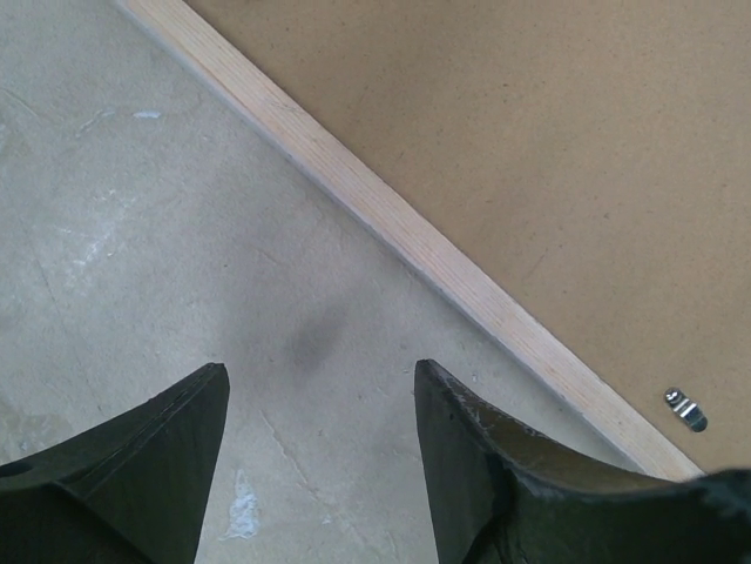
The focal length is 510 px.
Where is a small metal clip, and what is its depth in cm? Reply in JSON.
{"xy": [683, 405], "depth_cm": 21.0}
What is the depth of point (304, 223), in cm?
19.3
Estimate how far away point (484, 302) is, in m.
0.20
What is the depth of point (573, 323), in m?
0.20
